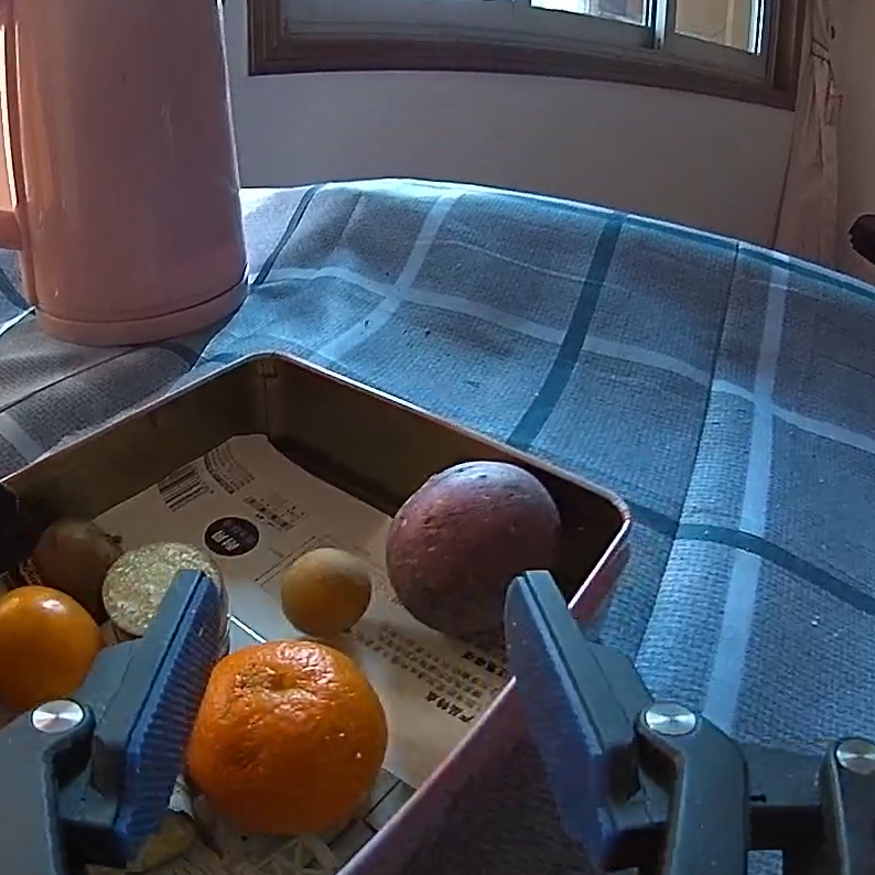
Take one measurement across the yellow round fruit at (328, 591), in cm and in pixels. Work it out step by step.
True span: about 2.6 cm
Opposite edges: (280, 591), (370, 591)
Apparent span = 370 - 280 = 90 px
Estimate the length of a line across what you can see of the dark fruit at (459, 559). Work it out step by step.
True span: about 4.9 cm
Opposite edges: (417, 617), (525, 471)
Apparent span = sqrt((525 - 417)^2 + (617 - 471)^2) = 182 px
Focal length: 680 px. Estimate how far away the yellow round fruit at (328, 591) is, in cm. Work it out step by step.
Distance = focal length * true span / apparent span = 680 * 2.6 / 90 = 19.6 cm
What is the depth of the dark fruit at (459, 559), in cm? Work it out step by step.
Distance = focal length * true span / apparent span = 680 * 4.9 / 182 = 18.3 cm
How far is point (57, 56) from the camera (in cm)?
29.0
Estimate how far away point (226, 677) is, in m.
0.142
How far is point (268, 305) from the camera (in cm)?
39.8
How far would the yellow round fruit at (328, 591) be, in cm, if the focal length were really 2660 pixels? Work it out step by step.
Distance = focal length * true span / apparent span = 2660 * 2.6 / 90 = 76.8 cm
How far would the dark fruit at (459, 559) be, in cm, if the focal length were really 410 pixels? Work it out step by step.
Distance = focal length * true span / apparent span = 410 * 4.9 / 182 = 11.0 cm
